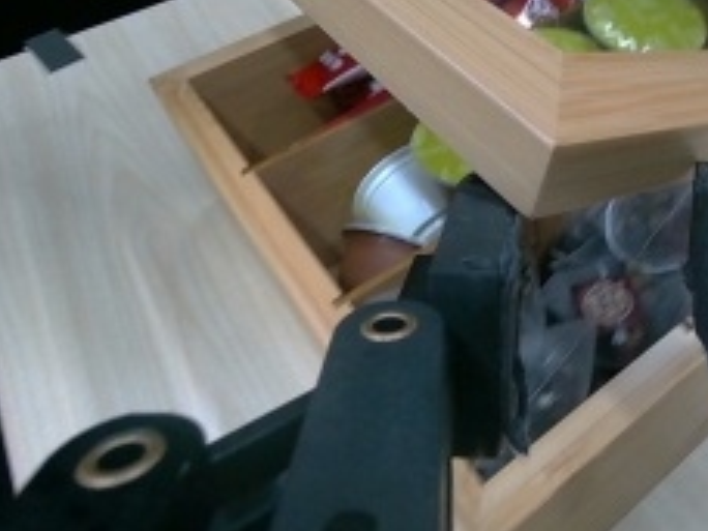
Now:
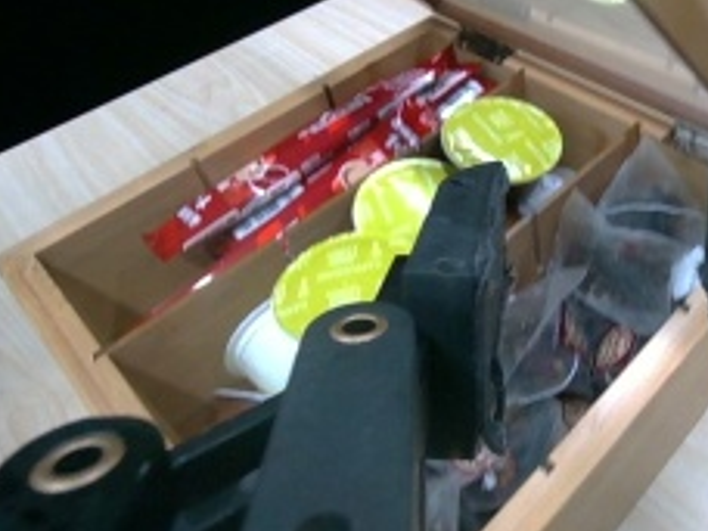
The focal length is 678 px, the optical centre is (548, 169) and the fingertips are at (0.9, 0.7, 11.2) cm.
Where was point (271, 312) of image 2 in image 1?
[403, 160]
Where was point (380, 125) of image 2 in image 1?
out of view
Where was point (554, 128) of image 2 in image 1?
[699, 18]
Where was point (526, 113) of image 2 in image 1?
out of view
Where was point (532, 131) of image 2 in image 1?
[677, 16]
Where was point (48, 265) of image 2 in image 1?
[198, 91]
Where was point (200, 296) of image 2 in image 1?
[337, 136]
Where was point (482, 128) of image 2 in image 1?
[626, 7]
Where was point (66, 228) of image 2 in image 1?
[217, 59]
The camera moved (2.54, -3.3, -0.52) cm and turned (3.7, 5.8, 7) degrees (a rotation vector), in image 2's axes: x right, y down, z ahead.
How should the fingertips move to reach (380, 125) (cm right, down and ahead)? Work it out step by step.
In image 1: out of view, so can't triangulate
Depth by eye ≈ 30.2 cm
Right of the camera = (x - centre x) · depth / focal length = (380 - 548) · 30.2 / 678 = -7.5 cm
Down from the camera = (y - centre y) · depth / focal length = (125 - 169) · 30.2 / 678 = -2.0 cm
From the fingertips = (right, down, depth) - fingertips = (-7.5, -2.0, 30.2) - (0.9, 0.7, 11.2) = (-8.4, -2.7, 19.0) cm
Is that point where the fingertips would close? no
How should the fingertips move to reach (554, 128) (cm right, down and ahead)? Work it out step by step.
In image 1: (699, 18)
Lens distortion: small
With the camera's turn undone = (699, 18) rotated by (-3.7, -5.8, -7) degrees = (611, 53)
Parallax in y = 53 - 128 = -75 px
Pixels from centre = 53 - 169 = -116 px
Depth = (focal length · move down - pixels from centre · move ahead) / parallax = (678 · (-3.3) - (-116) · (-0.52)) / (-75) = (-2237.4 - 60.32) / (-75) = -2297.72 / (-75) = 30.6 cm
Right of the camera = (x - centre x) · depth / focal length = (554 - 548) · 30.6 / 678 = 0.3 cm
Down from the camera = (y - centre y) · depth / focal length = (128 - 169) · 30.6 / 678 = -1.9 cm
From the fingertips = (right, down, depth) - fingertips = (0.3, -1.9, 30.6) - (0.9, 0.7, 11.2) = (-0.6, -2.6, 19.4) cm
Is that point where the fingertips would close? no
